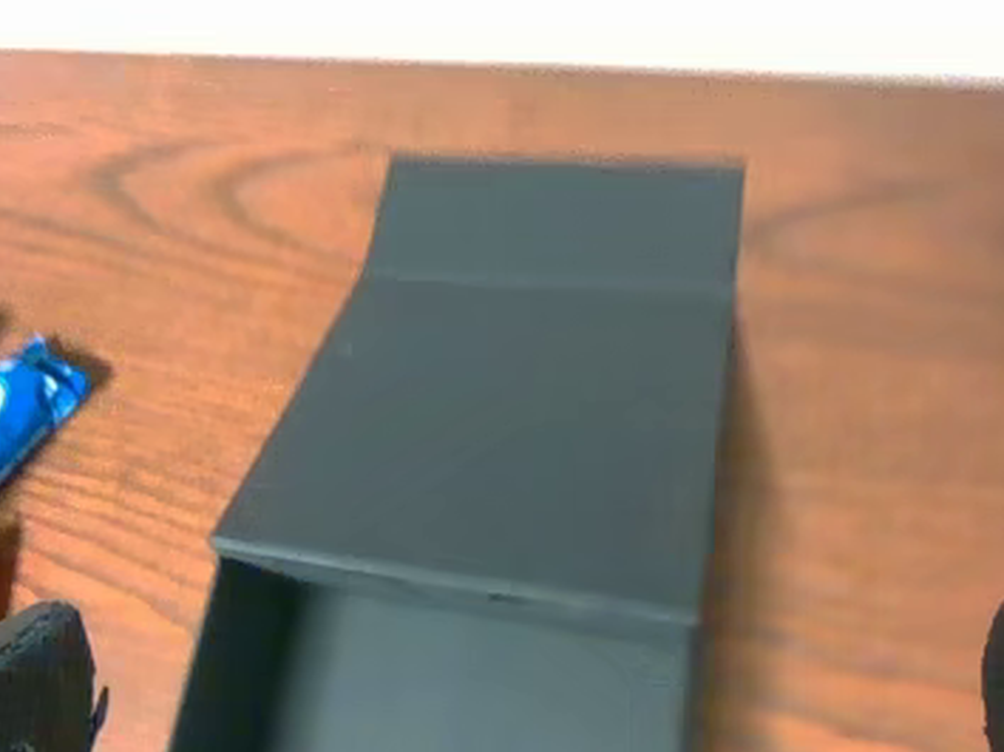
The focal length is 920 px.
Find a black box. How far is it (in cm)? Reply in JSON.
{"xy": [435, 705], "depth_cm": 41.6}
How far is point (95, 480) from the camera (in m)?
0.50
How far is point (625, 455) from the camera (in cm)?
39.8
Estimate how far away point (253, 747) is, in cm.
41.7
